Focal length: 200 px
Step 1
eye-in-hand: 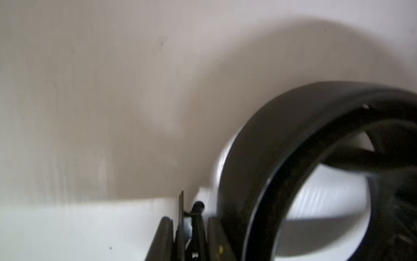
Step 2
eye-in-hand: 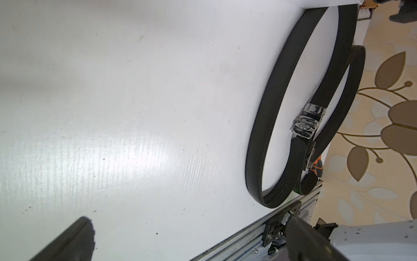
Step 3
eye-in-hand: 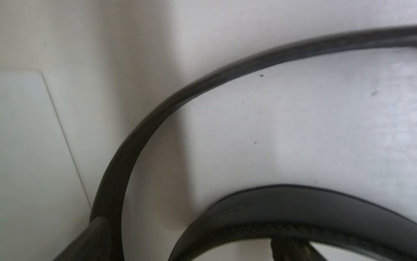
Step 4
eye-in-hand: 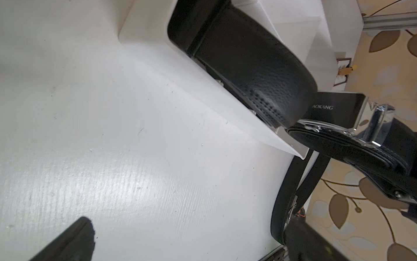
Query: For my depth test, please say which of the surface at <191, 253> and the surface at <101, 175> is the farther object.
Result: the surface at <191, 253>
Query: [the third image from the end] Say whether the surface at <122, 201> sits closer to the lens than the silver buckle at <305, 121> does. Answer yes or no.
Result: yes
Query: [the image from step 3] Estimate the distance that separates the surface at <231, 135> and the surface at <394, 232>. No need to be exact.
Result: roughly 3in
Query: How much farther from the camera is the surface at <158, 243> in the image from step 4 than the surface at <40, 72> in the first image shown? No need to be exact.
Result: 7in
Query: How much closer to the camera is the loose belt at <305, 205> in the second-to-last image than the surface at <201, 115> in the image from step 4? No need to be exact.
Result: 6in
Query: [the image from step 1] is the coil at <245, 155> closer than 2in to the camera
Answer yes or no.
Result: no
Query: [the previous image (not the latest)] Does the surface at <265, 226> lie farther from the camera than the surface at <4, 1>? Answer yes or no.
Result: no
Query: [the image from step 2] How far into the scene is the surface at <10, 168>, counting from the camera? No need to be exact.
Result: roughly 5in
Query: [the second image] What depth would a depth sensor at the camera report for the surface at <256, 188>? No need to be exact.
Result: roughly 14in
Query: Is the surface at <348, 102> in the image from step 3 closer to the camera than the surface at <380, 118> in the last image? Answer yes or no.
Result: yes
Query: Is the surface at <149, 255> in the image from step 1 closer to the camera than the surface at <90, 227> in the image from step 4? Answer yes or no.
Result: yes
